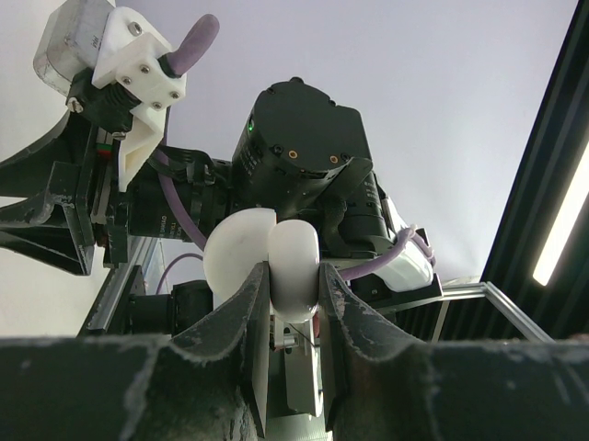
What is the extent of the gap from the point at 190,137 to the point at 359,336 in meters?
0.74

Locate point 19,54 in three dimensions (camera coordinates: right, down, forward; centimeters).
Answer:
(-23.4, -13.8, 29.6)

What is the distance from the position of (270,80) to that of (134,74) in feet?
2.07

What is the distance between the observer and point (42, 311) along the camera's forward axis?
0.32 metres

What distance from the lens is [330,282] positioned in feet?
0.38

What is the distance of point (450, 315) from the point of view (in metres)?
3.08

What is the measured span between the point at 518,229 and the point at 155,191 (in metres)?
2.67

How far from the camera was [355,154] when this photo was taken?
0.18 meters

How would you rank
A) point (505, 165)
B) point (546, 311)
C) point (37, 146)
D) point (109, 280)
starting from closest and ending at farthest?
point (37, 146), point (109, 280), point (505, 165), point (546, 311)

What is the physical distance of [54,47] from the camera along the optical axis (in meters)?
0.13

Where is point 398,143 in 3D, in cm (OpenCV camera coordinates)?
(23.0, -17.7, 83.5)

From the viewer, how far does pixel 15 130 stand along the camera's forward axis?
28.5 centimetres

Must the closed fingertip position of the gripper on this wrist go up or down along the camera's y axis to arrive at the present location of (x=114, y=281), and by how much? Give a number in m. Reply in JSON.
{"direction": "down", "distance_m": 0.070}

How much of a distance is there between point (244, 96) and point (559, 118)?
6.844 ft

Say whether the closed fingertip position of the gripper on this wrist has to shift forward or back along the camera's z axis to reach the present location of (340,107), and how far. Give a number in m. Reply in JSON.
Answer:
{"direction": "forward", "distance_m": 0.041}

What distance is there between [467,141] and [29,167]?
0.88m

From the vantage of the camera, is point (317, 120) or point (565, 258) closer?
point (317, 120)

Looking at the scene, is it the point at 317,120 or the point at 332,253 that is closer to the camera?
the point at 317,120

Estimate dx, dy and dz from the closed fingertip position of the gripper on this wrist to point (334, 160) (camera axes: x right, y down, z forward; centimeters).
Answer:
(1.9, -4.8, 2.4)

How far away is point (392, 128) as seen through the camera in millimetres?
814

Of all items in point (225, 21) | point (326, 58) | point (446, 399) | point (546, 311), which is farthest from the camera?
point (546, 311)

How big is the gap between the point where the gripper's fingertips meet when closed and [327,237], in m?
0.09

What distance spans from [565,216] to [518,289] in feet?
2.10

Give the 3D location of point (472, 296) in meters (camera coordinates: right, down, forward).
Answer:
(0.521, 0.232, 1.080)

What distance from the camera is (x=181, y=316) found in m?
0.52

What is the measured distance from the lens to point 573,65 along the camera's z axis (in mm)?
1945
